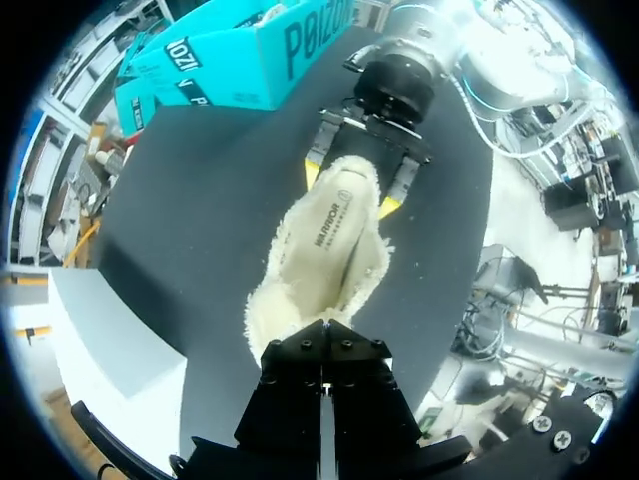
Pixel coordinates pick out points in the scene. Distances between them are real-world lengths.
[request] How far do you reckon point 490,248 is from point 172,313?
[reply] 1.161 meters
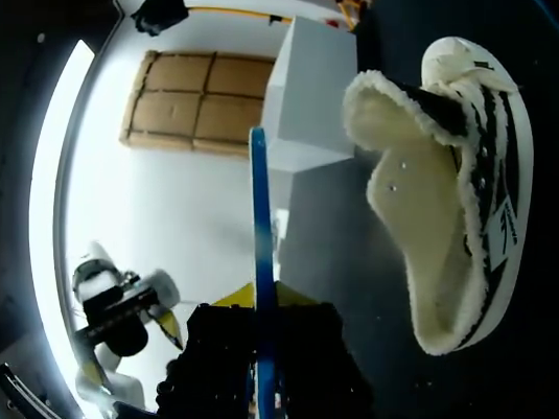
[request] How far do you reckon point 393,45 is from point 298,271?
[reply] 0.552 meters
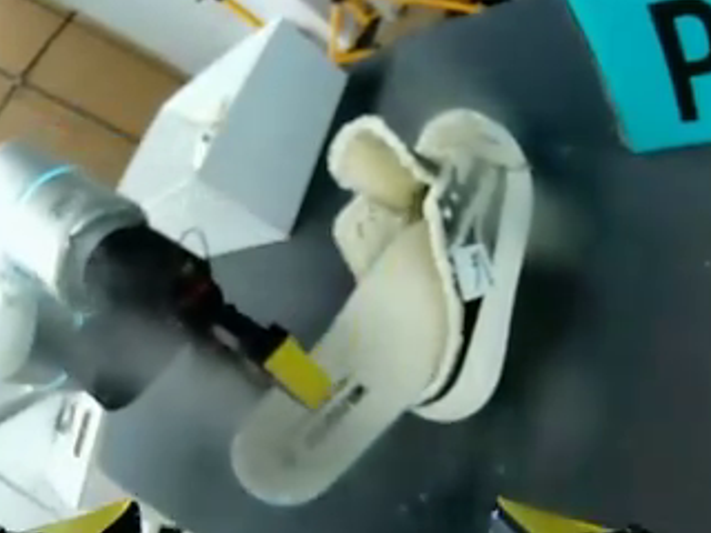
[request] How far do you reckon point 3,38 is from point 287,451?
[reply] 1.774 meters
